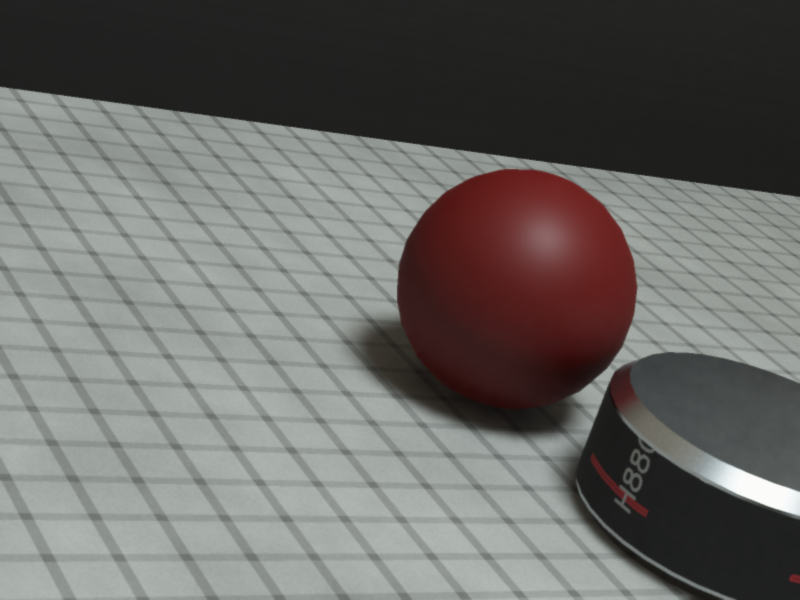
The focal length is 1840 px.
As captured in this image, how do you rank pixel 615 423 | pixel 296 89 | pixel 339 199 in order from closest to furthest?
pixel 615 423 → pixel 339 199 → pixel 296 89

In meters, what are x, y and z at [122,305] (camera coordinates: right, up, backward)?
(-0.076, -0.002, -0.504)

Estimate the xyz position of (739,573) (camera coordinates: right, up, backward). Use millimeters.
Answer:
(81, -66, -440)

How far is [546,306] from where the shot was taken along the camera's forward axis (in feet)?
1.571

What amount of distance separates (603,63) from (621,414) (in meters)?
0.450

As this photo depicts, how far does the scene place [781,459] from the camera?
1.480 ft

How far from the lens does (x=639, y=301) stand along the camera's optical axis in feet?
2.101

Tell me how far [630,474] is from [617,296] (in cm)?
5.8

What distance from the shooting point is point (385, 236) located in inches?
24.49

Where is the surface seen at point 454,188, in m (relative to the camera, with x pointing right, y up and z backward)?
(0.015, 0.031, -0.505)

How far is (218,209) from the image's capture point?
0.597 m

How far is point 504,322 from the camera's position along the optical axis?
48.0 cm

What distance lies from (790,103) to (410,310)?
19.90 inches

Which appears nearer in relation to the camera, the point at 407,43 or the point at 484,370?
the point at 484,370

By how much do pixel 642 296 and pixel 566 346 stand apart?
168 mm

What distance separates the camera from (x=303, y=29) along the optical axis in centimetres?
80.0

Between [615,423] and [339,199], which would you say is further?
[339,199]

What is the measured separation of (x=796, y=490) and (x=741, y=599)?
3.0 centimetres

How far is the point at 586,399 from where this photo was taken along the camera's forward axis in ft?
1.782

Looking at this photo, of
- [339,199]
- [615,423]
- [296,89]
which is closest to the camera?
[615,423]

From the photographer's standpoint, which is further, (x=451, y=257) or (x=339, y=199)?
(x=339, y=199)

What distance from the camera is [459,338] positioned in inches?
19.13

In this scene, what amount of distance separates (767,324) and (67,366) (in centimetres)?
29.4
